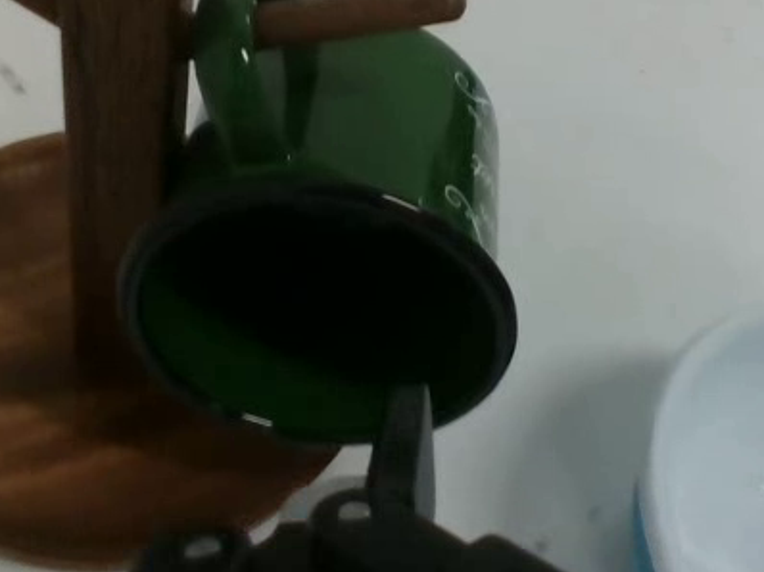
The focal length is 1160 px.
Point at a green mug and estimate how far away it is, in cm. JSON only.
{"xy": [313, 271], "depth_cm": 31.8}
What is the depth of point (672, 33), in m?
0.519
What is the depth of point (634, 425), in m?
0.395
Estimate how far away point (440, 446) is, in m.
0.367
